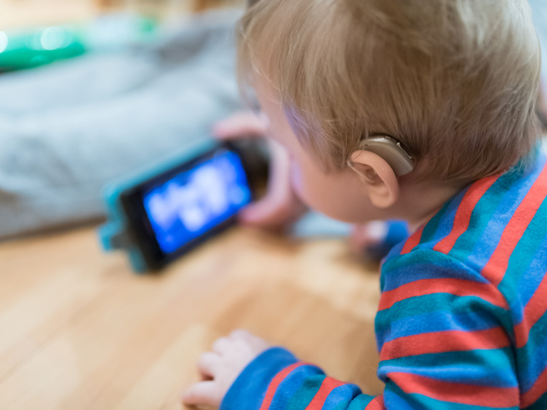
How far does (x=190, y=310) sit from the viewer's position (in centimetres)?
54

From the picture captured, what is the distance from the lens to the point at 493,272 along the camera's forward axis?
32 centimetres

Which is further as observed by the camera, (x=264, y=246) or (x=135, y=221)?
(x=264, y=246)

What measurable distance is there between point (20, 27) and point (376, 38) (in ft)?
4.27

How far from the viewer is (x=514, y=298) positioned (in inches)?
12.6

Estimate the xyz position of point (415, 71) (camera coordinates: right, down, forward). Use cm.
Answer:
(10, -9, 30)

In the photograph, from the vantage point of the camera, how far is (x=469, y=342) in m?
0.32

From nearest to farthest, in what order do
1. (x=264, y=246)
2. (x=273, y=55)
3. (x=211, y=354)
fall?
1. (x=273, y=55)
2. (x=211, y=354)
3. (x=264, y=246)

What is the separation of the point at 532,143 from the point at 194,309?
408 millimetres

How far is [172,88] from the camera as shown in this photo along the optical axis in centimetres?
82

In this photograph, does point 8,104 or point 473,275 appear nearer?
point 473,275

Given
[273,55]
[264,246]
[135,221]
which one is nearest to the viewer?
[273,55]

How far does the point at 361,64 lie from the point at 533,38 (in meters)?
0.14

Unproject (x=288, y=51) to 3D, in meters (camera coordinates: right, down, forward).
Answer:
(0.01, -0.13, 0.36)

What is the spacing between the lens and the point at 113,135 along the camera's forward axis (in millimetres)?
680

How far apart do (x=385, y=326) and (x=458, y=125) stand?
18 cm

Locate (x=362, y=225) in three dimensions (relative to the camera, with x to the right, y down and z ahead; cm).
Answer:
(13, 3, 62)

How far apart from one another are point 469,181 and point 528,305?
112 millimetres

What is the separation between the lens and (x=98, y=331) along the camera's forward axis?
1.64 feet

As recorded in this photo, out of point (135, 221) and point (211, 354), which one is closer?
point (211, 354)

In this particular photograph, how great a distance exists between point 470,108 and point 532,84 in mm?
65

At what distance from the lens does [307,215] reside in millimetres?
710

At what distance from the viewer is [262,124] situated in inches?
27.5
